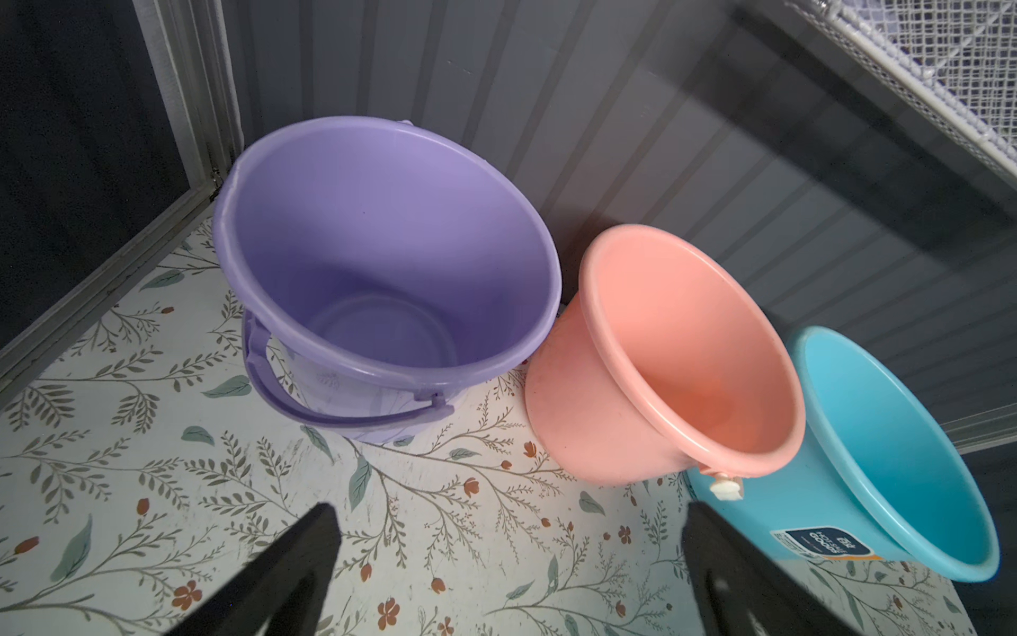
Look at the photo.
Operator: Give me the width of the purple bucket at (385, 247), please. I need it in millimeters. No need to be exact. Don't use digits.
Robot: Two hundred millimetres
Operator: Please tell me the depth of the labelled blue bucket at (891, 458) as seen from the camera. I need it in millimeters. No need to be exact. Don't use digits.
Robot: Three hundred eighty-seven millimetres
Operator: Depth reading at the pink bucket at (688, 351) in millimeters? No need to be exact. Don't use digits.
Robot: Three hundred ninety-one millimetres
